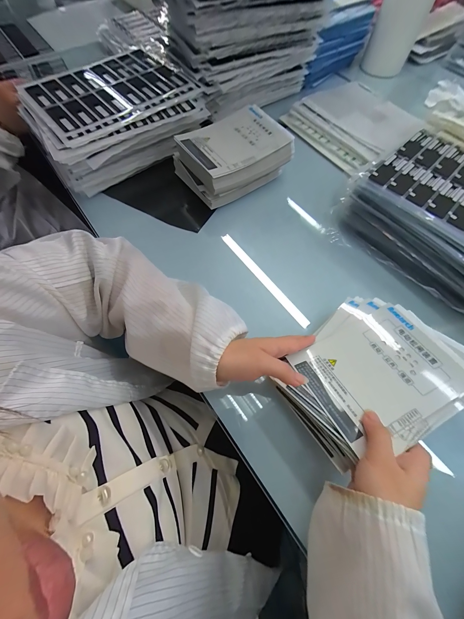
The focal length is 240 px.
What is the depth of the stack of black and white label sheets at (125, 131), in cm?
50.5
